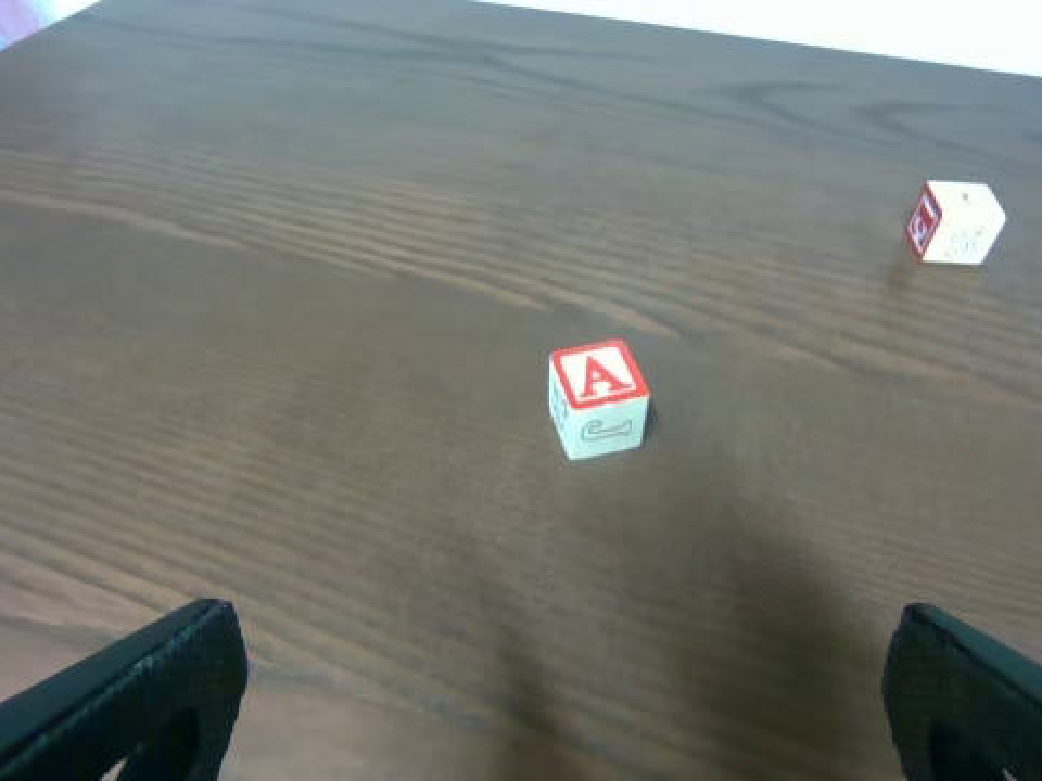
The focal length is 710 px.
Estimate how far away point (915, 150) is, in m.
0.429
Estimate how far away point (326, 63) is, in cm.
48.9
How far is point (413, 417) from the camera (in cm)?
28.0
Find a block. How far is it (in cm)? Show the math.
Location: (600, 391)
Opposite edges: (589, 346), (610, 452)
Apparent span = sqrt((610 - 589)^2 + (452 - 346)^2) = 108 px
Real span: about 4.1 cm
Depth = focal length * real span / apparent span = 710 * 4.1 / 108 = 27.0 cm
